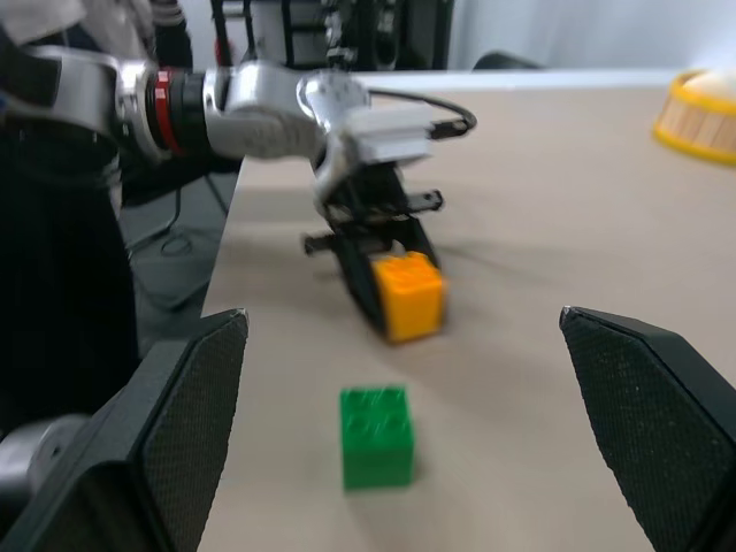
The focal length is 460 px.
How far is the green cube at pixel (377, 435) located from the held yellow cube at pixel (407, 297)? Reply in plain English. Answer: The estimated distance from the held yellow cube at pixel (407, 297) to the green cube at pixel (377, 435) is 88 mm.
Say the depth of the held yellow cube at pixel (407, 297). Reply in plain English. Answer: From the lens, the held yellow cube at pixel (407, 297) is about 250 mm away.
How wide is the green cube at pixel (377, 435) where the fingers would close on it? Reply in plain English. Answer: From the image, the width of the green cube at pixel (377, 435) is estimated at 29 mm.
